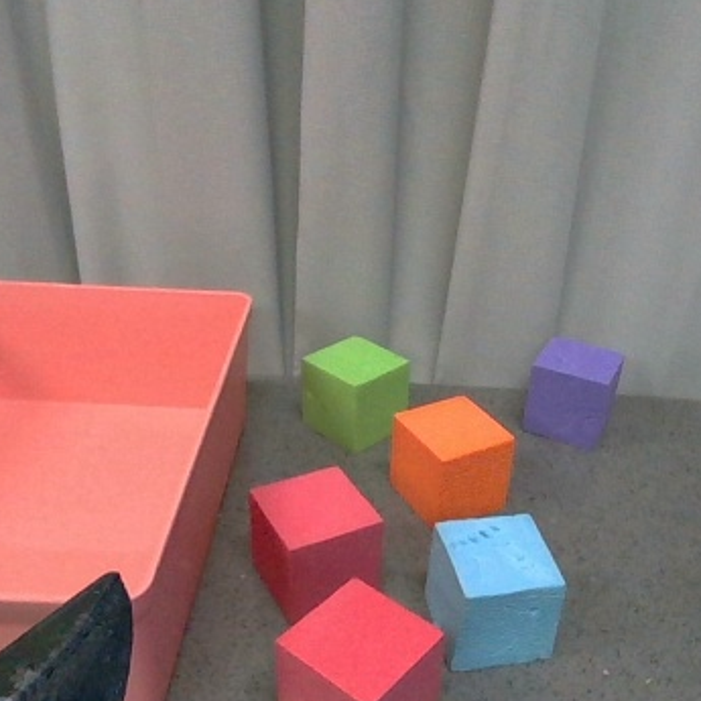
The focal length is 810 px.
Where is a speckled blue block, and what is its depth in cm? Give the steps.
Pixel: (496, 594)
Edges: (486, 516), (504, 665)
Span in pixels = √((504 - 486)² + (665 - 516)²) = 150 px
True span ≈ 8.4 cm
Distance = focal length · true span / span in pixels = 810 · 8.4 / 150 = 45.4 cm
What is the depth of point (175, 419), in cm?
65.0
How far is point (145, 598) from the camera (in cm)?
35.0
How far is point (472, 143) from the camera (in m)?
0.610
